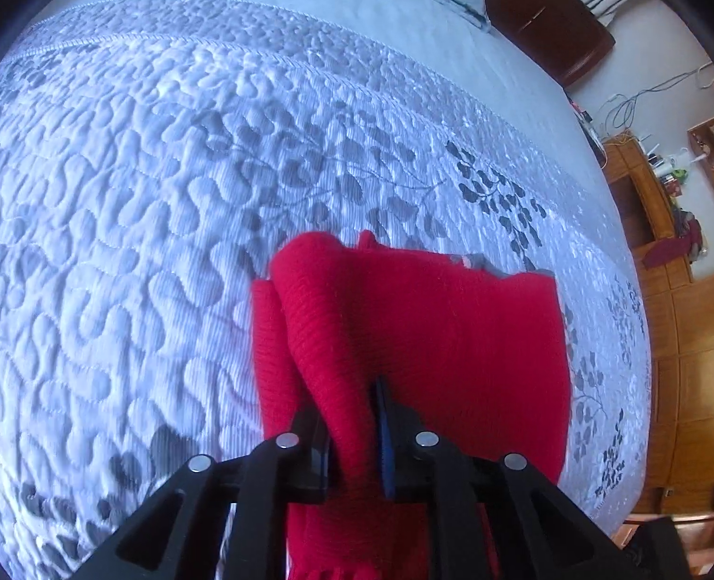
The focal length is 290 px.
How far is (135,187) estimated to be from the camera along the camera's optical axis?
128mm

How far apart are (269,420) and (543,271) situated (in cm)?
34.0

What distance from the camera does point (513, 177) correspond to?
13.43 inches

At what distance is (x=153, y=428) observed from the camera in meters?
0.101

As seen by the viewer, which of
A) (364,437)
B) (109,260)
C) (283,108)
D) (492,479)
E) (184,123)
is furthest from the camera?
(283,108)

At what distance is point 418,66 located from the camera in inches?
12.78

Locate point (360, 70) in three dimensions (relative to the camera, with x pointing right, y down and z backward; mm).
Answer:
(4, -255, -264)

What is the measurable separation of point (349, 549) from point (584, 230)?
578 mm

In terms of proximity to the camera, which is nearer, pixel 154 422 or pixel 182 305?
pixel 154 422

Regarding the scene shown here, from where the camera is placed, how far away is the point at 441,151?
0.916ft

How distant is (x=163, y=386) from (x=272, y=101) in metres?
0.220

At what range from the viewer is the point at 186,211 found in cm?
14.2

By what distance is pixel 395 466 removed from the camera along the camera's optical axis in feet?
0.226

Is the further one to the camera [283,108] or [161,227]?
[283,108]

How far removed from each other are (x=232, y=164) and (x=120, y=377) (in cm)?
14.2

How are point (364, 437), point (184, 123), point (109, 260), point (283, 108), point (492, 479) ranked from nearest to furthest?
point (492, 479) → point (364, 437) → point (109, 260) → point (184, 123) → point (283, 108)

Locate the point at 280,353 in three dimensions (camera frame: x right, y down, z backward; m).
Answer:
(-0.033, 0.027, -0.119)

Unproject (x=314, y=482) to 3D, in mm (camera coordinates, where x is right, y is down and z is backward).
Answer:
(-12, 52, -65)

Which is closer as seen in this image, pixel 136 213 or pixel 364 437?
pixel 364 437

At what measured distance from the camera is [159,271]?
126mm

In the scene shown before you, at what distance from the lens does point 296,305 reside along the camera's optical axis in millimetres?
113

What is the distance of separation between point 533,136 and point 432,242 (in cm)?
44.7

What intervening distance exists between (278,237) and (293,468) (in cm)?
13.1
